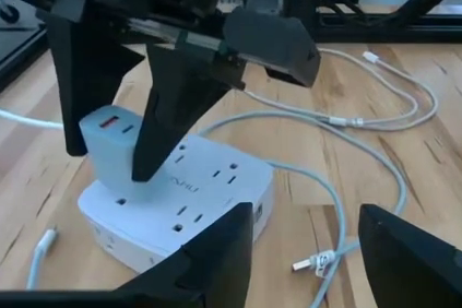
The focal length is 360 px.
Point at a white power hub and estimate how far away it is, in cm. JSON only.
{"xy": [211, 178], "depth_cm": 24.1}
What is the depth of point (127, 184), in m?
0.211
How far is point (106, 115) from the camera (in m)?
0.204
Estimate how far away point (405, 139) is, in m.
0.359
